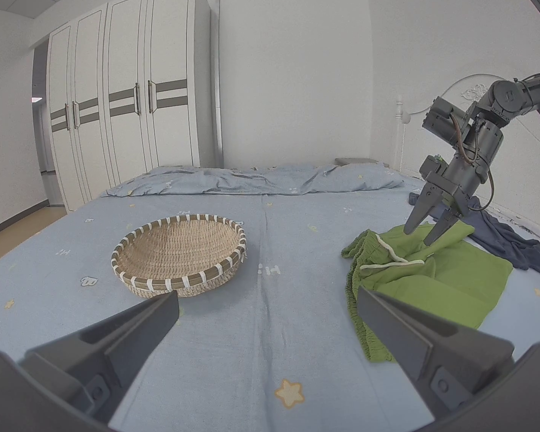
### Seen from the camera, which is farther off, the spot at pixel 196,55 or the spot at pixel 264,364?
the spot at pixel 196,55

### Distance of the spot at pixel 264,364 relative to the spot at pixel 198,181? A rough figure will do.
0.84 metres

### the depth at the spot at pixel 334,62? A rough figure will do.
1.49 metres

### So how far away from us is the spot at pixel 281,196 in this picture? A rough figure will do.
0.85 metres

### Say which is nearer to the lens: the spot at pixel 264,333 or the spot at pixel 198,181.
the spot at pixel 264,333

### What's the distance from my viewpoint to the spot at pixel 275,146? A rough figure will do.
1.82 metres

